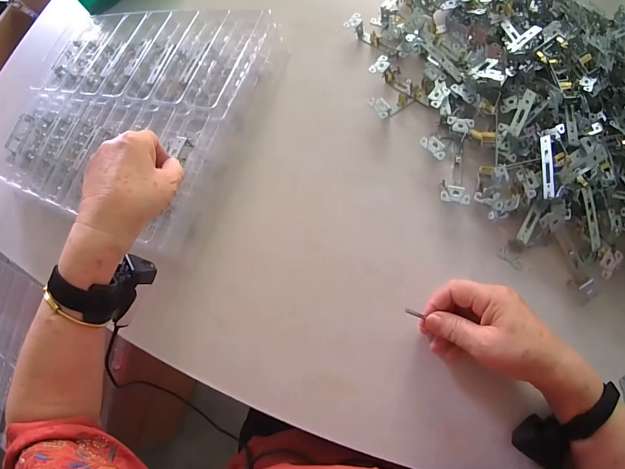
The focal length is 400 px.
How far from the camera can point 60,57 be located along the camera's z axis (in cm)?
56.5

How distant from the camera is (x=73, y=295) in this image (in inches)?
11.19

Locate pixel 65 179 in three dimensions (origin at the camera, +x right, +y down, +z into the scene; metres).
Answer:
(-0.337, -0.072, 0.470)

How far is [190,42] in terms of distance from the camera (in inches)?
20.05

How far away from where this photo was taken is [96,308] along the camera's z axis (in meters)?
0.30

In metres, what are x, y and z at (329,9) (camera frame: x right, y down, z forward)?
(0.038, -0.349, 0.557)

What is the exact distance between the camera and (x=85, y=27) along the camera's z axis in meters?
0.58

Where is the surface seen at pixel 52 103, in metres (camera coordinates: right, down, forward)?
(-0.425, -0.214, 0.532)

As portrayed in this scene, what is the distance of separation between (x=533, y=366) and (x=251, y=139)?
0.41 meters

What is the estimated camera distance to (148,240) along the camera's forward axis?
38.1 centimetres

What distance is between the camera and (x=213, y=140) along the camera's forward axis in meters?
0.44

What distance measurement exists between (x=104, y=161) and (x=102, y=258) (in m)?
0.09

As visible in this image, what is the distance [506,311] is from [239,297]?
279 millimetres

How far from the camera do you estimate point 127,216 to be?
0.30 meters

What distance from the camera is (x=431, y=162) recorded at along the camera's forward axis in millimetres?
449
